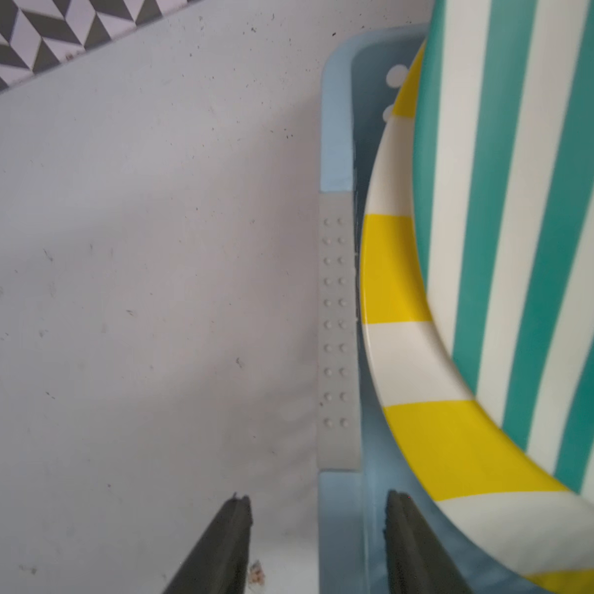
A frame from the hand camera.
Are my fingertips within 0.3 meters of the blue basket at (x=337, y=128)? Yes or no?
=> Yes
